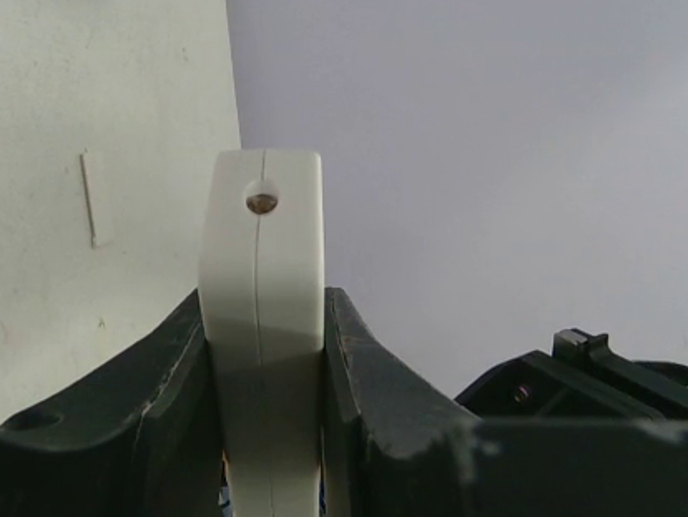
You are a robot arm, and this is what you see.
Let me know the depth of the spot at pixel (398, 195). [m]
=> About 0.825m.
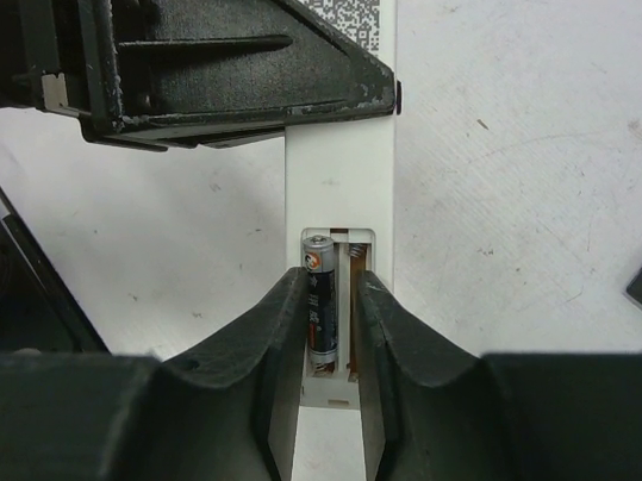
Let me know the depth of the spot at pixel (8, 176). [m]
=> About 0.417m.
